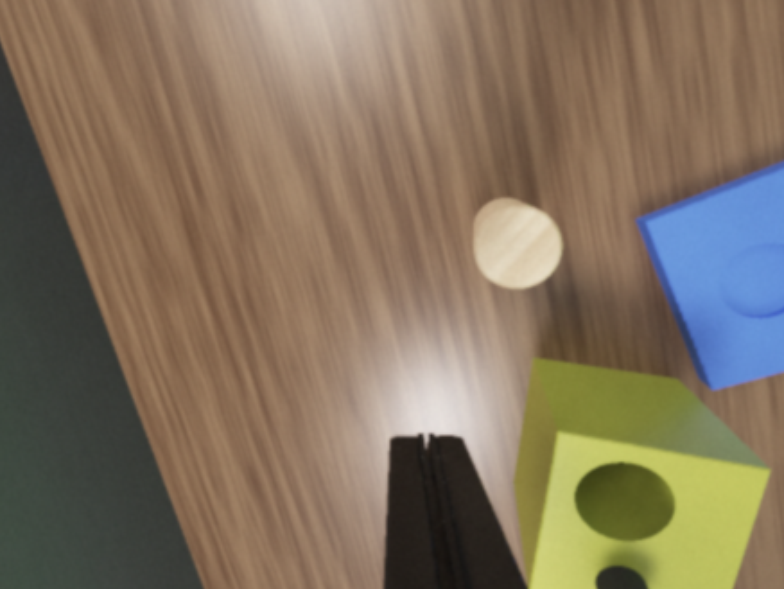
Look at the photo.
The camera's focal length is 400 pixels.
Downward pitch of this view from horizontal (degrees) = 70
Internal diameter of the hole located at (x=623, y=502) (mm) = 28
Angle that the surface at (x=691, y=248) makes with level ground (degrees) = 0
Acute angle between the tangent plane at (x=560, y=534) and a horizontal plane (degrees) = 0
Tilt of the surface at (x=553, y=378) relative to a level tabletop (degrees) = 90
